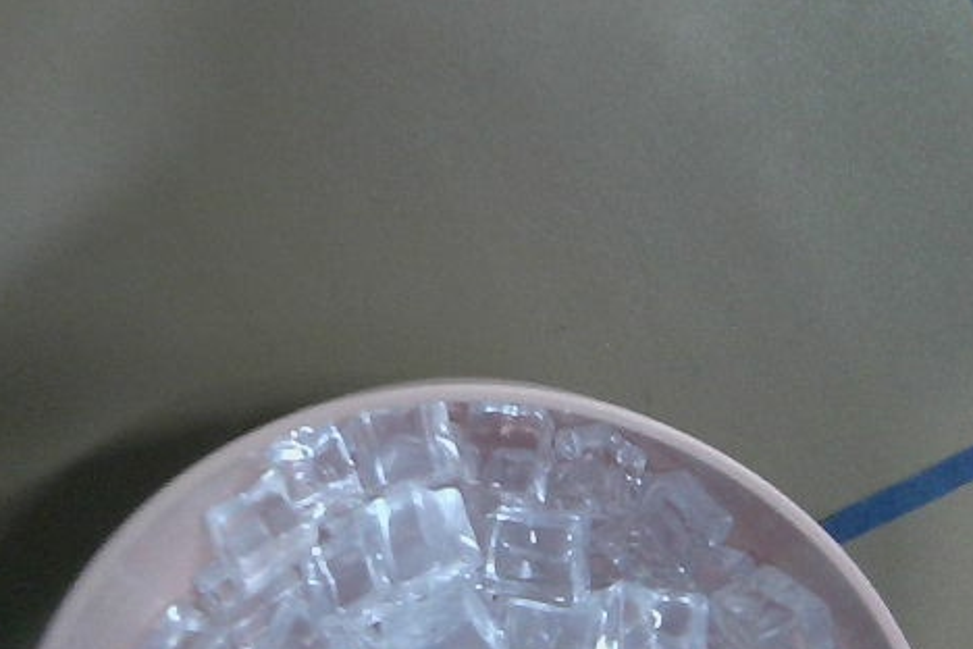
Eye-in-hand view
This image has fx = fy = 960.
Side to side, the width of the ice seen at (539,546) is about 26 mm.
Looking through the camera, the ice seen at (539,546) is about 245 mm away.
